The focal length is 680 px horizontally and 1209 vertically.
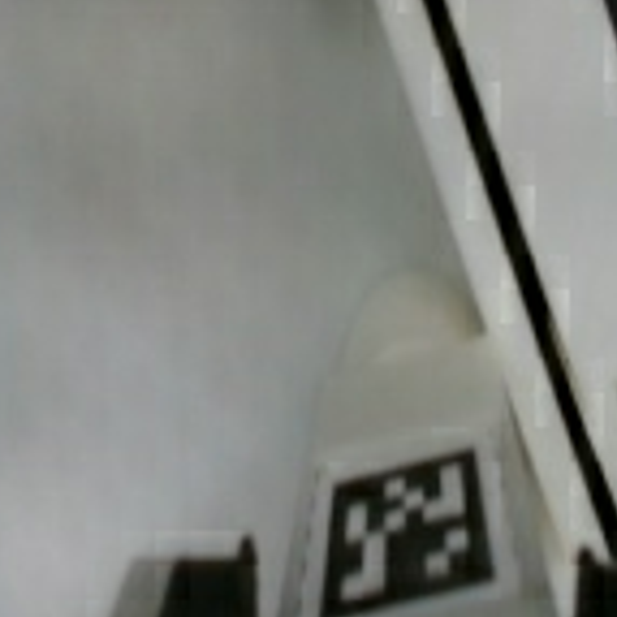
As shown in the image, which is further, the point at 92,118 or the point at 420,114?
the point at 92,118

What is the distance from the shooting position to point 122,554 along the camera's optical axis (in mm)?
159

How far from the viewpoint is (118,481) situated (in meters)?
0.15

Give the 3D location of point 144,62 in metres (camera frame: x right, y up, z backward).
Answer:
(-0.033, 0.028, -0.138)

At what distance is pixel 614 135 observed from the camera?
4.22 inches

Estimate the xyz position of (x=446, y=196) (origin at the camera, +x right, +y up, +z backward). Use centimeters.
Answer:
(2.2, 1.0, -10.9)

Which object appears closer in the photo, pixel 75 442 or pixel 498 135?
pixel 498 135

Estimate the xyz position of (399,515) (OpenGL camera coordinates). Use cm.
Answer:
(1.0, -1.3, -7.6)

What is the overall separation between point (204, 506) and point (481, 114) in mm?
79

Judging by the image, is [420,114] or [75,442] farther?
[75,442]

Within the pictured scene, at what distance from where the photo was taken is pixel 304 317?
0.470ft

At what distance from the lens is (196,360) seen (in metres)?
0.15

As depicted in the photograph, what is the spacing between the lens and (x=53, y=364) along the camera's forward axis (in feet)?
0.50

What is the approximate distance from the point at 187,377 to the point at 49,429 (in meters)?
0.03

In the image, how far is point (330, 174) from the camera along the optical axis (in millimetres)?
137

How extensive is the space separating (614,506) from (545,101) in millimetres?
38

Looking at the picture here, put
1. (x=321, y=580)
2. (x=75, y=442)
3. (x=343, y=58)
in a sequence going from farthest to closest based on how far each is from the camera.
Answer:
1. (x=75, y=442)
2. (x=343, y=58)
3. (x=321, y=580)

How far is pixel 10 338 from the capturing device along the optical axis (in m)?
0.15

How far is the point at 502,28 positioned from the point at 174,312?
76mm

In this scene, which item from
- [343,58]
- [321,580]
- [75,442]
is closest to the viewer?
[321,580]

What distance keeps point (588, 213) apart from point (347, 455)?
0.05 metres

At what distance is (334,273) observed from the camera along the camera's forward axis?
141 mm

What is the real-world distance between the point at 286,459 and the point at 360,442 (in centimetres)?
6.3
